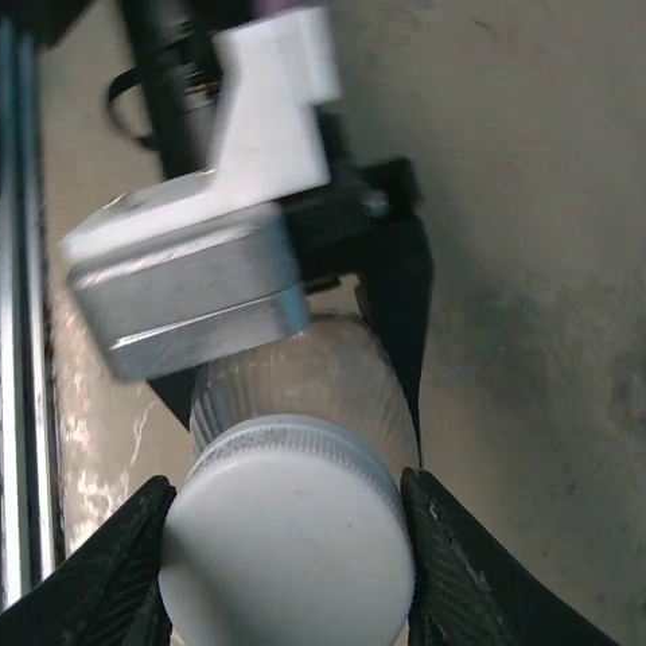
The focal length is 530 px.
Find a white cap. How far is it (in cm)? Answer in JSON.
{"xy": [285, 544], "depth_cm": 8.0}
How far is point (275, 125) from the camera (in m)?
0.093
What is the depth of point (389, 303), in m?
0.155
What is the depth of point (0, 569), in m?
0.315
